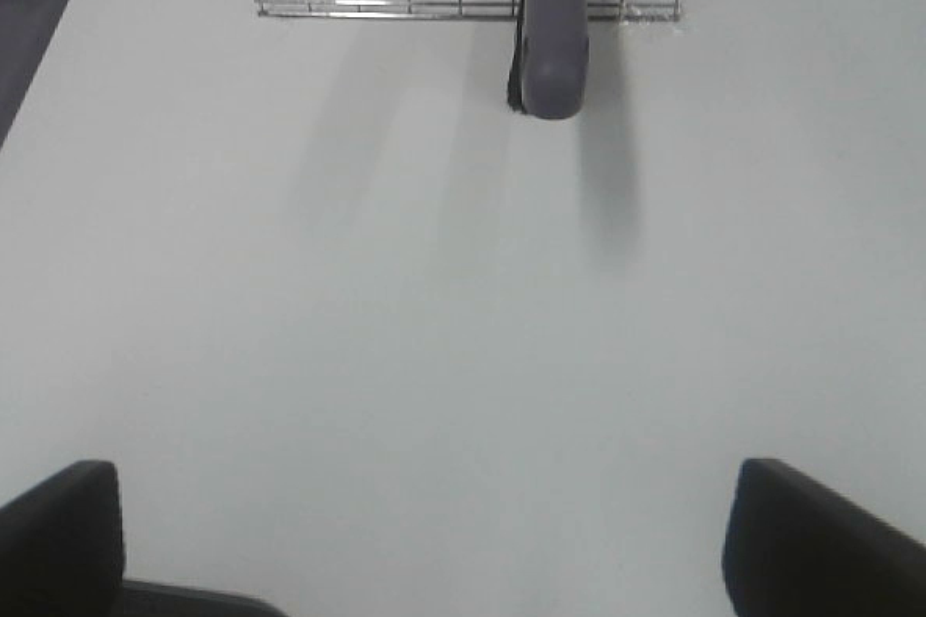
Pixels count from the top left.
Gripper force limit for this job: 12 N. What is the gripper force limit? The gripper force limit is 12 N.
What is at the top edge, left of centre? Part of a metal wire rack
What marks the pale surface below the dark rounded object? Soft, blurry grey shadows or reflections streak down the otherwise plain surface.
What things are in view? A pale tabletop, wire rack, dark rounded object, two black gripper fingers, and dark shapes at the edges
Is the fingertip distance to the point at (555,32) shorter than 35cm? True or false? true
